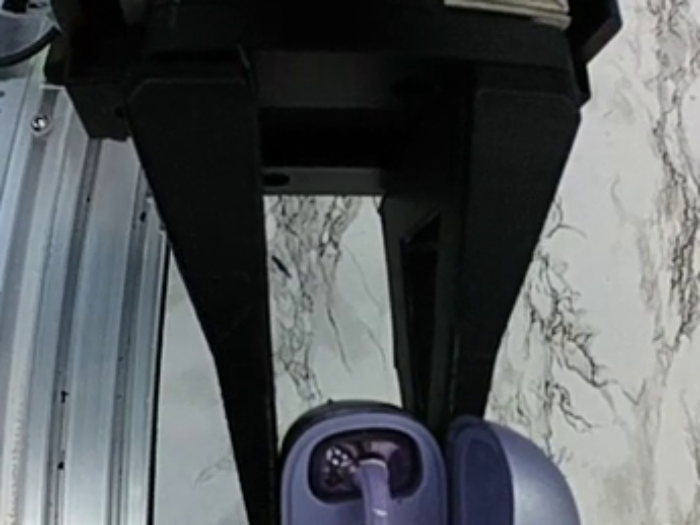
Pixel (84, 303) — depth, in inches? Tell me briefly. Pixel (84, 303) appears at a camera distance of 12.3 in.
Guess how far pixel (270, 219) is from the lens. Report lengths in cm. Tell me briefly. From where the picture was taken, pixel (270, 219) is about 35.1 cm away.
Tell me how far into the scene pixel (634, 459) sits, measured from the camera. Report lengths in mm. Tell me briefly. In camera coordinates, pixel (634, 459) has a depth of 351 mm.
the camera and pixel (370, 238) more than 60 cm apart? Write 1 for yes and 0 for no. 0
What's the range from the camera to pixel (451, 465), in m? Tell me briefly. Relative to the camera, pixel (451, 465) sits at a depth of 0.108 m.
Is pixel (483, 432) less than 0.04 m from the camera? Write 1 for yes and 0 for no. 0
